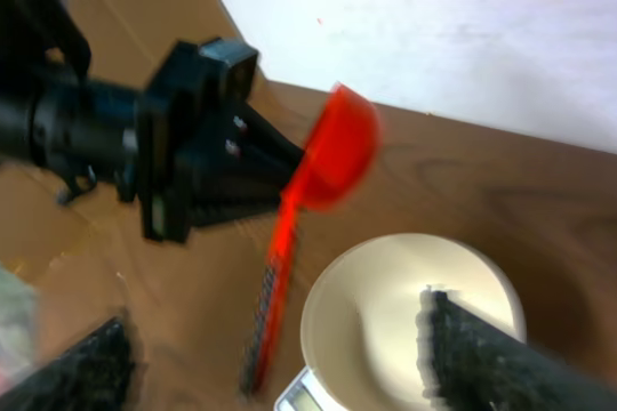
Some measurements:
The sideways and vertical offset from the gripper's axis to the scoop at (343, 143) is three centimetres to the right and three centimetres up.
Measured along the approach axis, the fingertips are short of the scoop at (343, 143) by nine centimetres.
